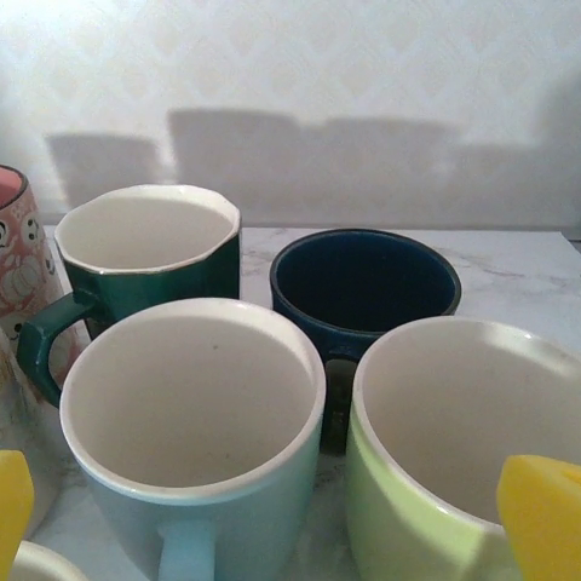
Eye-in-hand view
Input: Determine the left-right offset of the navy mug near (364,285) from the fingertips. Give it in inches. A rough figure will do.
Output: Close to 2 in to the right.
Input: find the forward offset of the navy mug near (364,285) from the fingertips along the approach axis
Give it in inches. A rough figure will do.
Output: 7 in.
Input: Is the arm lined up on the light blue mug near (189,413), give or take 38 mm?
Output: no
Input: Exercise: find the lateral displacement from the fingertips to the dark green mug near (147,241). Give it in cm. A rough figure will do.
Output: Around 6 cm to the left.
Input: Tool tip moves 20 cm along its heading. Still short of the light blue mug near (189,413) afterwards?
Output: no
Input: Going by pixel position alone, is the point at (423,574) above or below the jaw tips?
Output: The point at (423,574) appears below the jaw tips in the picture.
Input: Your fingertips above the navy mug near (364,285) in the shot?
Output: No.
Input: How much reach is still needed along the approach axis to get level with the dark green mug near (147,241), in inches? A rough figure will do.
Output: 6 in from the fingertips.
